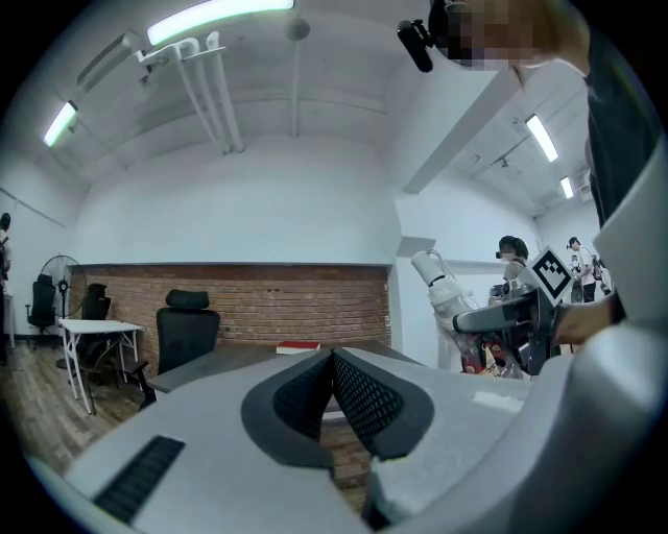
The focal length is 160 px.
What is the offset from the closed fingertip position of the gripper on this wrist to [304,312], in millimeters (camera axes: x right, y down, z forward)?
(-273, 360, 1293)

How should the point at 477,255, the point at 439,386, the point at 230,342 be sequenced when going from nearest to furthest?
the point at 439,386 < the point at 230,342 < the point at 477,255

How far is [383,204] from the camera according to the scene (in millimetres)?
1649

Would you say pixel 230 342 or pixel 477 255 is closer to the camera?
pixel 230 342

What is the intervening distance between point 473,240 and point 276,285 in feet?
8.42

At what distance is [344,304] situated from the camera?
1485 millimetres

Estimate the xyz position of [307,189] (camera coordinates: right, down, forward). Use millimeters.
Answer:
(-269, -814, 1534)

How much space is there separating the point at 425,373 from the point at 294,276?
1458 mm

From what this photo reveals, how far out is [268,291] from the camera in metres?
1.39

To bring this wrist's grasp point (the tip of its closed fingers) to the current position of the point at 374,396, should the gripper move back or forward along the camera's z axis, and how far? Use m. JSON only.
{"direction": "back", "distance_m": 0.048}

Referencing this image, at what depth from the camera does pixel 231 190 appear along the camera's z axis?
4.619ft

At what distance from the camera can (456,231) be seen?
68.10 inches

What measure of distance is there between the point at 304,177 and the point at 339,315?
1481mm

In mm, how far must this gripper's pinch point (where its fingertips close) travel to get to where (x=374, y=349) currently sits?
1084

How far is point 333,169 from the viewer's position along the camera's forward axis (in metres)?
1.65

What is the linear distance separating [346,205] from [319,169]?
1.850 ft

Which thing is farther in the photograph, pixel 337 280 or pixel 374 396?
pixel 337 280

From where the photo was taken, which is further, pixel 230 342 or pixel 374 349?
pixel 230 342

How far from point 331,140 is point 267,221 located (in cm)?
147.4

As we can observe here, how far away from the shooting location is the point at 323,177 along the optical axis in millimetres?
1600

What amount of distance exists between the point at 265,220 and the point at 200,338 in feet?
3.83

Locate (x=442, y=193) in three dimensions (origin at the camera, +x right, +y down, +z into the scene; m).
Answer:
(1.534, -1.046, 1.855)

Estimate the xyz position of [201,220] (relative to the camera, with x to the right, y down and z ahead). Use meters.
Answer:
(-1.322, -0.473, 1.290)

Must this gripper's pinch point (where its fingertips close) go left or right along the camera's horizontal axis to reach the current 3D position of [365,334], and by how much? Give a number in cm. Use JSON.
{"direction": "right", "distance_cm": 30.8}

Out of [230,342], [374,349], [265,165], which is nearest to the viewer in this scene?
[374,349]

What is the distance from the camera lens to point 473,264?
1781 mm

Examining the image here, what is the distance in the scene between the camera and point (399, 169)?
1.50m
